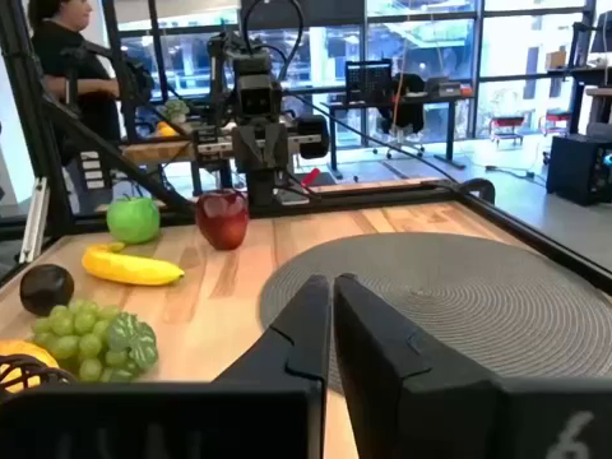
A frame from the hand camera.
- nearer of the point at [550, 23] and the point at [375, 249]: The point at [375, 249].
- range the point at [562, 114] to the point at [497, 245]: 437.0 cm.
- depth gap the point at [562, 114] vs the point at [306, 292]: 404.0 cm.
- less depth (the point at [287, 211] vs the point at [497, 245]): The point at [497, 245].
- the point at [42, 167] depth estimate: 67.7 cm.
- dist the point at [287, 211] to the point at [306, 292]: 68.6 cm.
